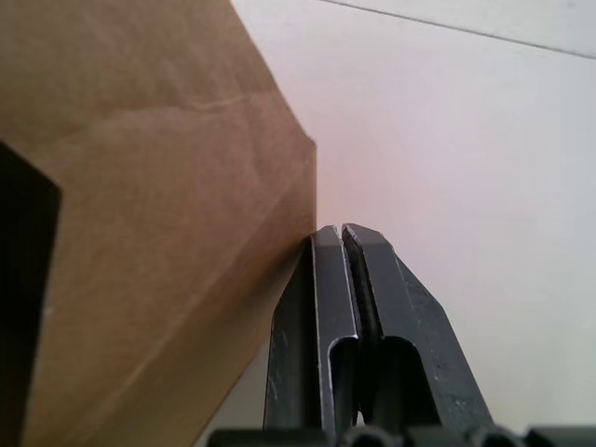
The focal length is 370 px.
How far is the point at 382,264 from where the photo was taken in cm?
7.0

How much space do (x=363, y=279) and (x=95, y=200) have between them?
0.048 metres

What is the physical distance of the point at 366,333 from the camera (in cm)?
6.2

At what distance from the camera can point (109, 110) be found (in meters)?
0.060

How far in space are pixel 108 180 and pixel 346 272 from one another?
45 millimetres

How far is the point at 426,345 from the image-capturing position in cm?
5.8

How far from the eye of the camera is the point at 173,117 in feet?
0.216

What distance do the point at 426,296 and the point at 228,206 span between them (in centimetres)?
3.9

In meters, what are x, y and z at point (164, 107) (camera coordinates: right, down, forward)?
(-0.025, -0.021, 0.066)

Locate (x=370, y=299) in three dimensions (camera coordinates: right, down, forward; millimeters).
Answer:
(13, 14, 64)

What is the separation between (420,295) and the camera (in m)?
0.067

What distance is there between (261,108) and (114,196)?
0.097 feet

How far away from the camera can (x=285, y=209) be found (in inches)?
2.93

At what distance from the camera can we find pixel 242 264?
67 mm

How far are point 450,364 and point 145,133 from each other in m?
0.064

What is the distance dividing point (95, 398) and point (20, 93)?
0.050m

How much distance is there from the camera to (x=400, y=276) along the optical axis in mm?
69

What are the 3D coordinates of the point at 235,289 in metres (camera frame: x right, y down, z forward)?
(-0.012, 0.013, 0.069)
